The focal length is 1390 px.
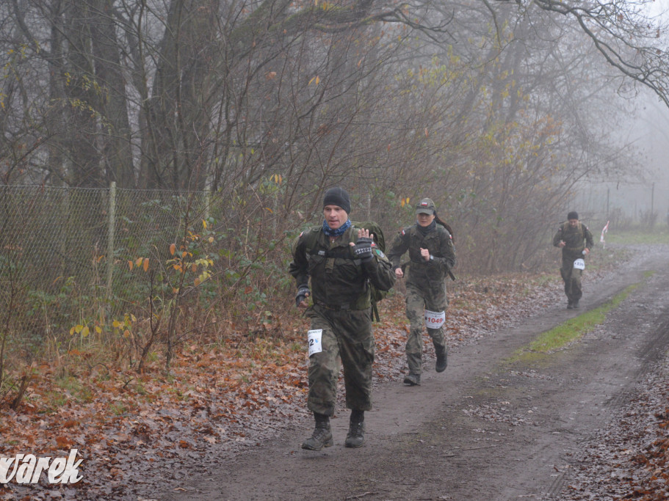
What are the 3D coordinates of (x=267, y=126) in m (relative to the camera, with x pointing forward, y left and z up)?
(21.93, 1.05, 1.95)

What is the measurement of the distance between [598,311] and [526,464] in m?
17.6

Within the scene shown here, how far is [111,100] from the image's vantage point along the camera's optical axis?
973 inches

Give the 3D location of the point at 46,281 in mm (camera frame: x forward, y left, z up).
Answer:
(17642, 3643, -390)

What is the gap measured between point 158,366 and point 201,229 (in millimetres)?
4447

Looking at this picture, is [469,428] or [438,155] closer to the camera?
[469,428]

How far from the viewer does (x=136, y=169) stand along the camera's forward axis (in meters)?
25.1

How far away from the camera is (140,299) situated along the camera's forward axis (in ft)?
61.9

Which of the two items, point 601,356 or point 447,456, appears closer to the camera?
point 447,456

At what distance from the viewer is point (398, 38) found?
994 inches

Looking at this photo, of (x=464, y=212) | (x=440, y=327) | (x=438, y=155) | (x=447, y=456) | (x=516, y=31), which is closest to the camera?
(x=447, y=456)

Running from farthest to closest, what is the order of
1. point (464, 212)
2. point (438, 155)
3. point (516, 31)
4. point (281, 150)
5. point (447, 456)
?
point (516, 31) > point (464, 212) > point (438, 155) > point (281, 150) > point (447, 456)

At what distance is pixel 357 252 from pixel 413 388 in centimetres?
552

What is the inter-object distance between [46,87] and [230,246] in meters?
6.63

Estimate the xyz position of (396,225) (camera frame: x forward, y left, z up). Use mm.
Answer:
(27432, -1215, 492)

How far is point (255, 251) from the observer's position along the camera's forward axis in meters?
19.8

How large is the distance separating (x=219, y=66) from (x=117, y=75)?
263cm

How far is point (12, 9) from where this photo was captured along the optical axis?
24682 mm

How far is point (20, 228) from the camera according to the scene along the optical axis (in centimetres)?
1631

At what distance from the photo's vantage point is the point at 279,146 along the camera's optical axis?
69.3 ft

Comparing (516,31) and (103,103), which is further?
(516,31)

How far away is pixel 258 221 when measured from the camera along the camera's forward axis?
20.3 m

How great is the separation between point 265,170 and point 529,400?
301 inches
